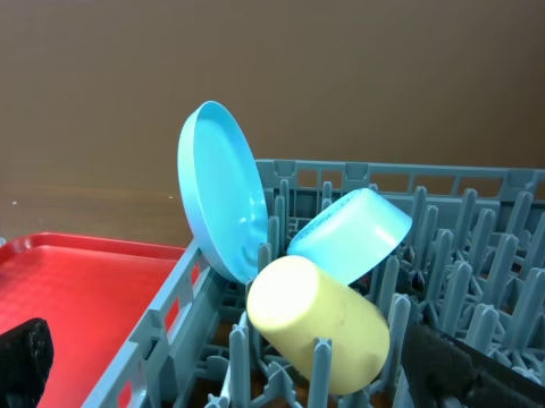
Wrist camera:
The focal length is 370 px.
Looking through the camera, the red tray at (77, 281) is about 0.441 metres away.
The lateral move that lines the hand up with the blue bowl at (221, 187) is 0.008 metres left.
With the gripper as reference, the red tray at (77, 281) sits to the left.
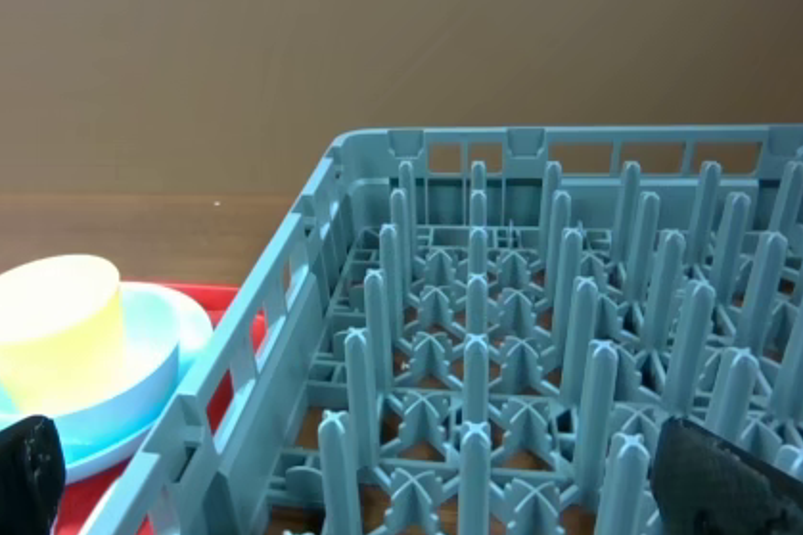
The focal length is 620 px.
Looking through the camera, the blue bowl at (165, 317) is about 0.374 metres away.
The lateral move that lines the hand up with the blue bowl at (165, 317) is 0.118 metres left.
